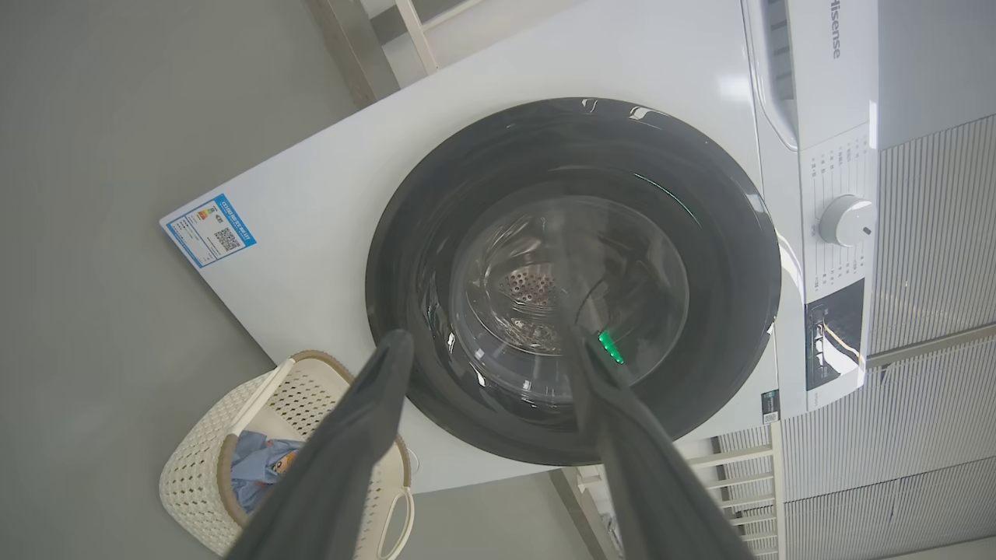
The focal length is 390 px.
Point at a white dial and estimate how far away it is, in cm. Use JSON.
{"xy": [847, 220], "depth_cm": 40.3}
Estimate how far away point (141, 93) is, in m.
0.50
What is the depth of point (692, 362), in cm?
47.9
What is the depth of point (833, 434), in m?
1.47
